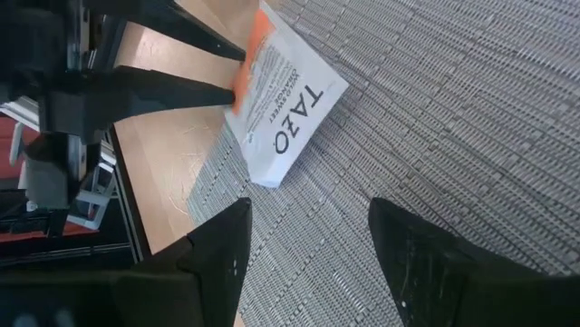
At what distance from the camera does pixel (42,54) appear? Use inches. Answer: 5.4 in.
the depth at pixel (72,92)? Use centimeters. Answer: 13.8 cm.
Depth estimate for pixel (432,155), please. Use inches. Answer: 4.1 in.
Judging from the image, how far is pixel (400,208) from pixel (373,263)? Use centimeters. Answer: 3.2 cm.
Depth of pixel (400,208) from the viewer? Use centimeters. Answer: 9.3 cm.
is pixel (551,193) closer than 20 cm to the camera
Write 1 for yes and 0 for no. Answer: 1
